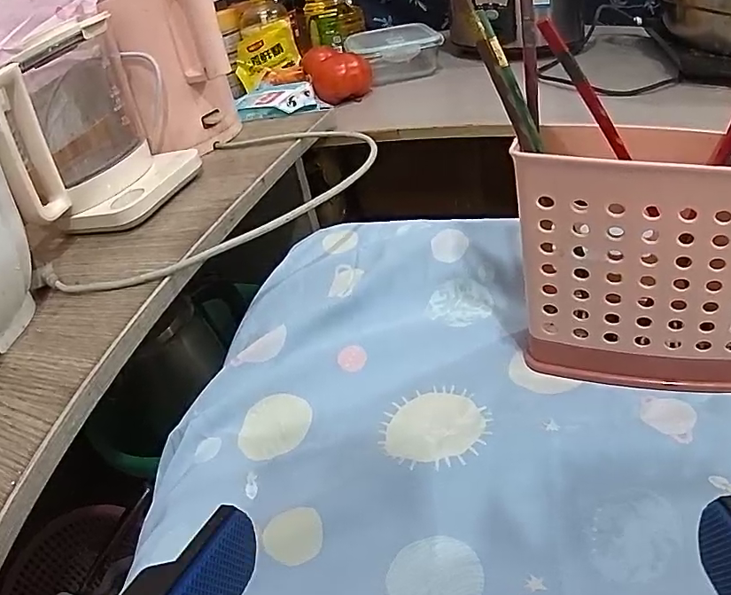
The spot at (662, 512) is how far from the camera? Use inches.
About 9.2 inches
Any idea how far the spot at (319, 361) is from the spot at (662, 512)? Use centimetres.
About 24.7 centimetres
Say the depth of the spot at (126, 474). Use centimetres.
About 60.3 centimetres
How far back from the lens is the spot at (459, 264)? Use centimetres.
About 42.2 centimetres
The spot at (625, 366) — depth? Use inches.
About 12.1 inches
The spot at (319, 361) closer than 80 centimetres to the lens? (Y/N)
Y
